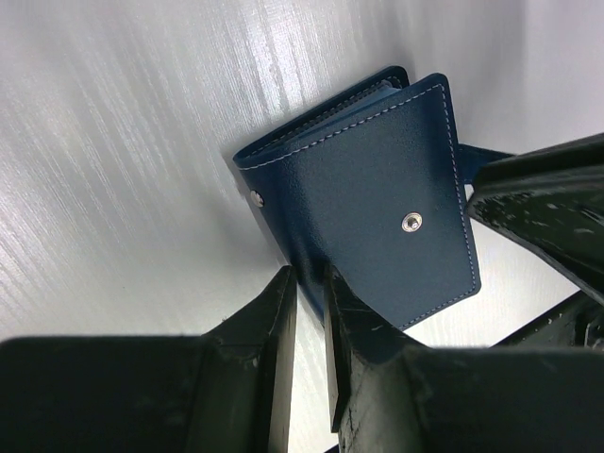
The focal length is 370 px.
Operator: Who is nearer to the camera, point x=243, y=151 or point x=159, y=363? Tell me briefly.
Robot: It looks like point x=159, y=363 is nearer.
Operator: I need to know: is point x=51, y=141 over 70 millimeters from the camera?
Robot: yes
Operator: What distance is point x=109, y=221 from the camera at? Tell me briefly.
Robot: 121 millimeters from the camera.
